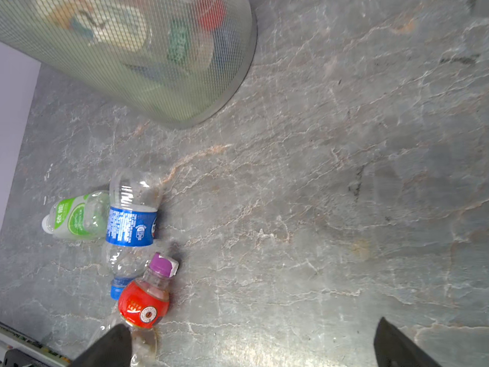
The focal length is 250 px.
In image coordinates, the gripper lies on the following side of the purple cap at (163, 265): right.
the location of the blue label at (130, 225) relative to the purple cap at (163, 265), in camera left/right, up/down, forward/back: 4.2 centimeters left, 4.4 centimeters up and 0.6 centimeters forward
